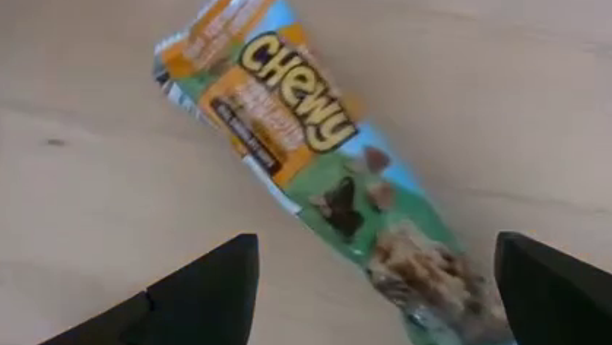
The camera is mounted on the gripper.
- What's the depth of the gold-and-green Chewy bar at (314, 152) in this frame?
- ~11.9 centimeters
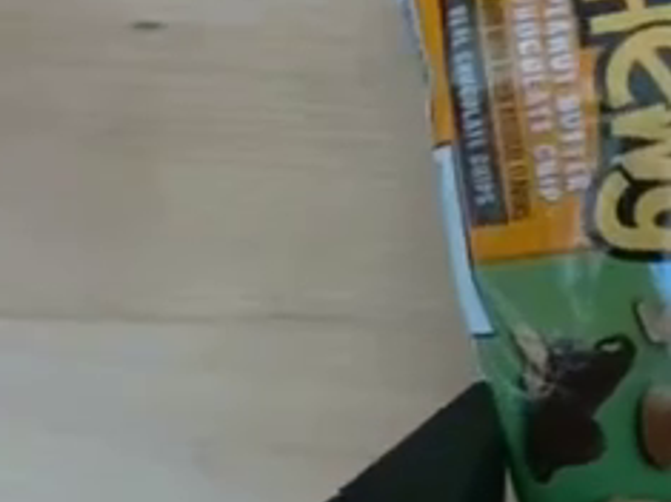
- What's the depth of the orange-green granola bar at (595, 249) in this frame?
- ~7.9 centimeters
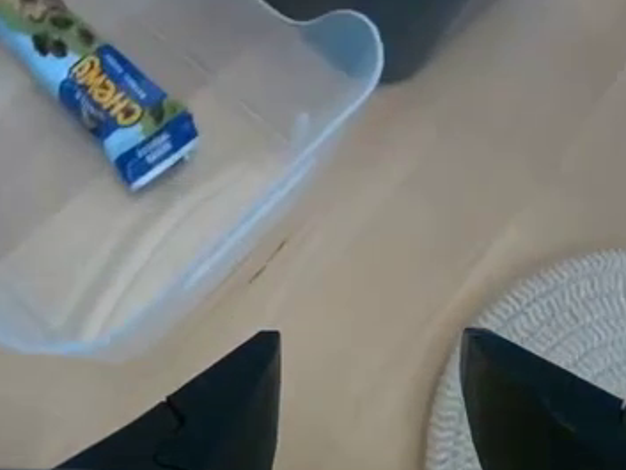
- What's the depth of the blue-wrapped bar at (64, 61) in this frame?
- ~21.9 centimeters
